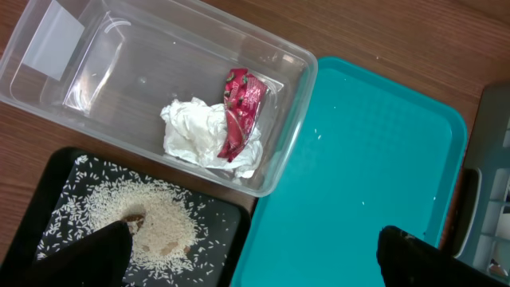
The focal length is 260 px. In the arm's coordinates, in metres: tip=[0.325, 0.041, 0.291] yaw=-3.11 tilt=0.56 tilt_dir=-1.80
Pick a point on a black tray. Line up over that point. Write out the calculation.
Black tray: pixel (60, 170)
Spot straight below the gripper: (225, 186)
Gap right in the image ≈ -0.223 m
Gap up in the image ≈ 0.017 m
Image right, in the arm's axes = (cos(yaw), sin(yaw)) = (cos(-3.11), sin(-3.11)) = (-1.000, -0.032)
Image up, in the arm's axes = (-sin(yaw), cos(yaw)) = (0.032, -1.000)
Move = gap right × image right + gap up × image up = -0.223 × (-1.000, -0.032) + 0.017 × (0.032, -1.000) = (0.224, -0.010) m
New position = tip + move = (0.325, 0.041) + (0.224, -0.010) = (0.549, 0.031) m
Length of the move = √(0.224² + (-0.010)²) = 0.224 m
Lined up before the move (within 0.02 m)? 0.224 ≥ 0.02, so no
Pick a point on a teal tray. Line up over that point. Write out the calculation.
Teal tray: pixel (369, 178)
Spot straight below the gripper: (225, 186)
Gap right in the image ≈ 0.234 m
Gap up in the image ≈ 0.008 m
Image right, in the arm's axes = (cos(yaw), sin(yaw)) = (cos(-3.11), sin(-3.11)) = (-1.000, -0.032)
Image up, in the arm's axes = (-sin(yaw), cos(yaw)) = (0.032, -1.000)
Move = gap right × image right + gap up × image up = 0.234 × (-1.000, -0.032) + 0.008 × (0.032, -1.000) = (-0.234, -0.015) m
New position = tip + move = (0.325, 0.041) + (-0.234, -0.015) = (0.091, 0.026) m
Length of the move = √((-0.234)² + (-0.015)²) = 0.234 m
Lined up before the move (within 0.02 m)? 0.234 ≥ 0.02, so no
